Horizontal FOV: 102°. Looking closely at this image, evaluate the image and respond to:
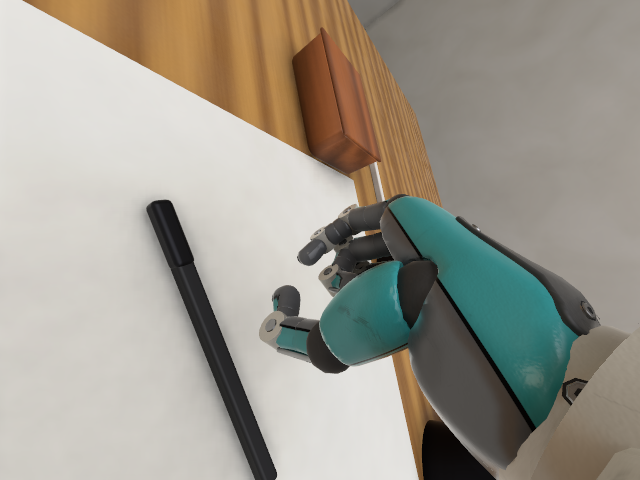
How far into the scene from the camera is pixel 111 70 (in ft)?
0.43

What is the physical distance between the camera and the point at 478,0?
1.61 meters

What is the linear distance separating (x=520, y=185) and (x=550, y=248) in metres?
0.37

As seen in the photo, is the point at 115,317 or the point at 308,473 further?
the point at 308,473

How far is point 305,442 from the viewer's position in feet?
0.55

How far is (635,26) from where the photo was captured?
3.990ft

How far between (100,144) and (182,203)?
0.138 ft

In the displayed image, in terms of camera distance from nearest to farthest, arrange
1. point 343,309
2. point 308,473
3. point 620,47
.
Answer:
1. point 343,309
2. point 308,473
3. point 620,47

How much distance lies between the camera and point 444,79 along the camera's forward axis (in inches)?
66.71

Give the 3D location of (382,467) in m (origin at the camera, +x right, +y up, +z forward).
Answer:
(0.056, -0.204, 0.231)

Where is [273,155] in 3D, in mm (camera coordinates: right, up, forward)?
(-40, 73, 222)

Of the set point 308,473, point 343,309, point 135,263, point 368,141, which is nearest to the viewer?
point 343,309

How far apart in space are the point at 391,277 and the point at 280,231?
15.4 centimetres

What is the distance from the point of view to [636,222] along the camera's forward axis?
1.18 m

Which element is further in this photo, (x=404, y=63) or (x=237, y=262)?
(x=404, y=63)

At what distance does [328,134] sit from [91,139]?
192mm

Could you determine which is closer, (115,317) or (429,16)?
(115,317)

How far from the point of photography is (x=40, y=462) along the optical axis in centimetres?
8.2

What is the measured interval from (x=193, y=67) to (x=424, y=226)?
199 mm

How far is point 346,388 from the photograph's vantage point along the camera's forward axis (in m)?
0.22

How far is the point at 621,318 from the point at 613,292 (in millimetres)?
118

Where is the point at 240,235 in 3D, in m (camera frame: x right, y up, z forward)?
(-0.053, 0.003, 0.171)

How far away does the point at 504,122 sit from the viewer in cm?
149.1
